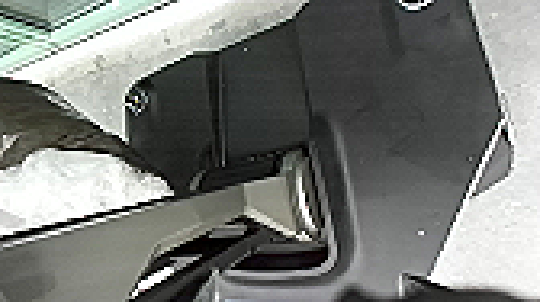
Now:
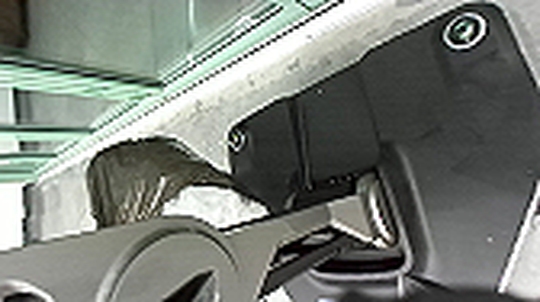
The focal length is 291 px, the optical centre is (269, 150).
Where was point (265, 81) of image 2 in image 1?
[184, 40]
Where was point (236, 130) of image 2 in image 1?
[137, 88]
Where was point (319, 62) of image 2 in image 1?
[248, 25]
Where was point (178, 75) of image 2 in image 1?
[74, 17]
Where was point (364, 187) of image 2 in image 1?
[290, 167]
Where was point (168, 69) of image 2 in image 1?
[63, 8]
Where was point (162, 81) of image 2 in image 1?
[52, 23]
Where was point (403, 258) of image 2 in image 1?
[326, 253]
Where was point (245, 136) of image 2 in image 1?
[149, 97]
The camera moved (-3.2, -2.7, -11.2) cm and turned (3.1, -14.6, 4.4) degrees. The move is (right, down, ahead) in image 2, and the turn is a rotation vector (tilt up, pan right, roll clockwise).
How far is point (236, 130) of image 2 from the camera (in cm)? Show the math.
Same point in image 1: (137, 88)
Lens distortion: small
Without the rotation = (137, 88) rotated by (-3.1, 14.6, -4.4) degrees = (216, 115)
Disparity in x = 216 - 236 = -20 px
Pixels from centre = 216 - 269 = -53 px
Depth = (focal length * move right - pixels from centre * move ahead) / disparity = (291 * (-3.2) - (-53) * (-11.2)) / (-20) = (-931.2 - 593.6) / (-20) = -1524.8 / (-20) = 76.2 cm
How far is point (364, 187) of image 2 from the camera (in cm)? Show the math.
Same point in image 1: (290, 167)
Lens distortion: small
Without the rotation = (290, 167) rotated by (-3.1, 14.6, -4.4) degrees = (370, 180)
Disparity in y = 180 - 187 = -7 px, too small to triangulate
Depth by eye ≈ 45.3 cm
